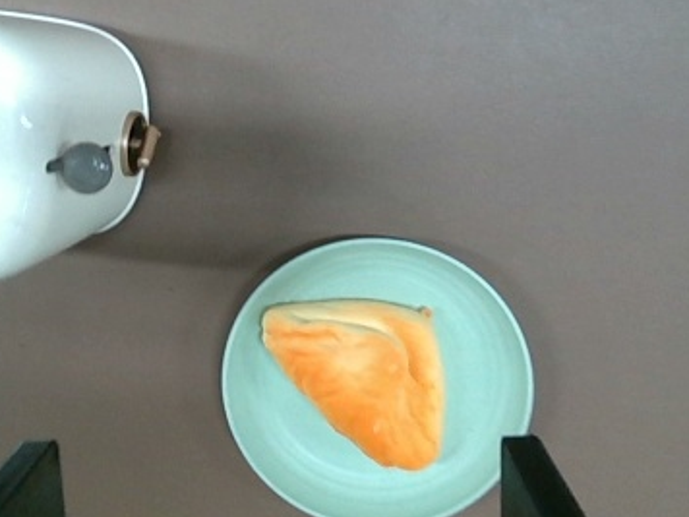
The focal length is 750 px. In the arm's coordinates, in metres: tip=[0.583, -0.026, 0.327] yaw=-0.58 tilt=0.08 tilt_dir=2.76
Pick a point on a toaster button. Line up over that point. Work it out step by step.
Toaster button: pixel (82, 169)
Spot straight below the gripper: (364, 187)
Error right in the image ≈ -0.123 m
Error up in the image ≈ 0.033 m
Image right, in the arm's axes = (cos(yaw), sin(yaw)) = (cos(-0.58), sin(-0.58)) = (0.836, -0.548)
Image up, in the arm's axes = (-sin(yaw), cos(yaw)) = (0.548, 0.836)
Move = error right × image right + error up × image up = -0.123 × (0.836, -0.548) + 0.033 × (0.548, 0.836) = (-0.085, 0.095) m
New position = tip + move = (0.583, -0.026) + (-0.085, 0.095) = (0.498, 0.069) m
Length of the move = √((-0.085)² + 0.095²) = 0.127 m
Lined up already (within 0.02 m)? 0.127 ≥ 0.02, so no
